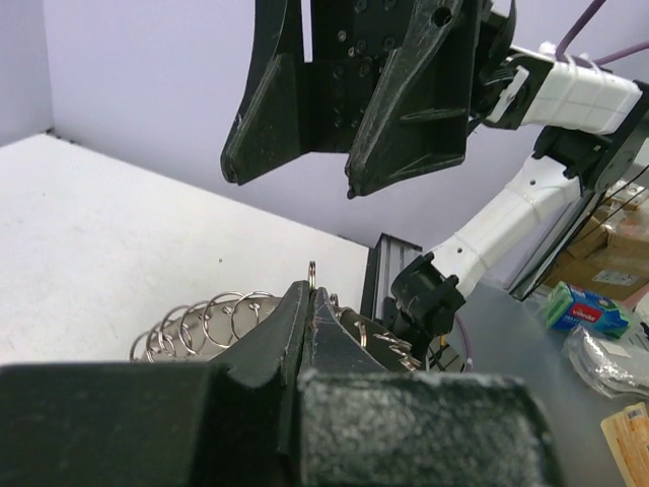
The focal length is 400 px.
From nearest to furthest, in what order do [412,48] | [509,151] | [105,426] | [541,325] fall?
[105,426] → [412,48] → [509,151] → [541,325]

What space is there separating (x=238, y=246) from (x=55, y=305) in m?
0.283

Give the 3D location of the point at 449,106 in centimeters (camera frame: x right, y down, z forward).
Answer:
(5.7, -6.4, 17.8)

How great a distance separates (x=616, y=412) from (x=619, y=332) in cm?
16.7

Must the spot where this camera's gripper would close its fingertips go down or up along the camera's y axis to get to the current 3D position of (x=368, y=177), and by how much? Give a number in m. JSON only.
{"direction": "up", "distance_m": 0.044}

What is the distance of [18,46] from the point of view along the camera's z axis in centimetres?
69.4

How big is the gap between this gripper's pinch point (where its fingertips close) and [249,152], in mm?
76

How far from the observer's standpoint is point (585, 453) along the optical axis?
1.773 feet

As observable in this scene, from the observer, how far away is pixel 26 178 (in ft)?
2.178

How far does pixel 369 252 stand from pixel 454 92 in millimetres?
628

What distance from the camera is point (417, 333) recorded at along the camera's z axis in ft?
1.787

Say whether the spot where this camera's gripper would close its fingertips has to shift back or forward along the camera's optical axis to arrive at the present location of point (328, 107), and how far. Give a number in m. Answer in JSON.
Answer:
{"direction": "forward", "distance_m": 0.070}

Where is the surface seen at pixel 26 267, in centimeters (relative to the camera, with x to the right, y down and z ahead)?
(-38.7, 2.5, 51.6)

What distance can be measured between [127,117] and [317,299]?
2.727 feet

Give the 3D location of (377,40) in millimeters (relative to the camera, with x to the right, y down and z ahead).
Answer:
(27, -103, 196)

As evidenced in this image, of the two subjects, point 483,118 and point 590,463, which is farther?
point 590,463

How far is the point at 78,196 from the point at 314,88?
1.987 feet

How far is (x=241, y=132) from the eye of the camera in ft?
0.592

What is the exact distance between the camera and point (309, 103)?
220mm

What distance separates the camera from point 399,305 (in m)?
0.578

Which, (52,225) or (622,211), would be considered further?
(622,211)

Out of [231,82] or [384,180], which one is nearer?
[384,180]

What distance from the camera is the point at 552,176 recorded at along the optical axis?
0.453m

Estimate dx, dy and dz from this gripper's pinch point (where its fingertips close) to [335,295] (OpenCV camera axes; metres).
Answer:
(0.025, 0.059, 0.489)

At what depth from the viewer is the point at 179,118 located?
78.4 centimetres

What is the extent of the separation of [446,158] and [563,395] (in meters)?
0.603

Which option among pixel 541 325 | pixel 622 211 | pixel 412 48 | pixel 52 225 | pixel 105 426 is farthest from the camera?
pixel 622 211
